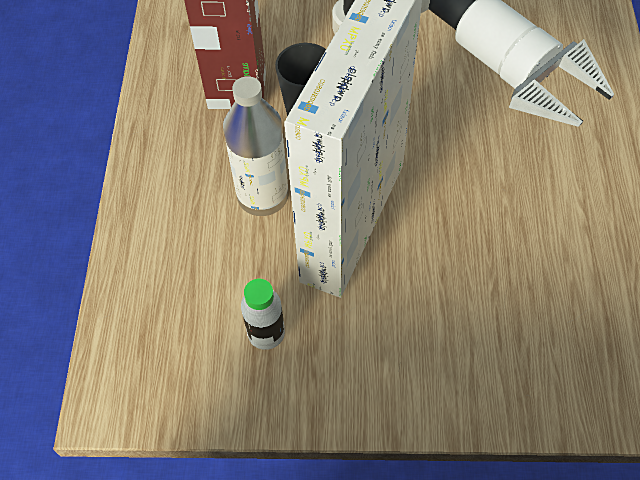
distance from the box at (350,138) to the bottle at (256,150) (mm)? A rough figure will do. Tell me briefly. The distance is about 198 millimeters.
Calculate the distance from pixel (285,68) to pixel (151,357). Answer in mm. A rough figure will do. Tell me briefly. Straight line: 390 millimeters.
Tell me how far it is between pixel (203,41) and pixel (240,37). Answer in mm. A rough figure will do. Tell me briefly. Close to 46 millimeters.
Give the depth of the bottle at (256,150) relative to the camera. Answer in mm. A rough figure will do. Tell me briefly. The bottle at (256,150) sits about 874 millimeters away.
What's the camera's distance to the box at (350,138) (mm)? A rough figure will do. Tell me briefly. About 701 millimeters.
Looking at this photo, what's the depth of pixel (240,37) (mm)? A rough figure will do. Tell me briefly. Approximately 960 millimeters.
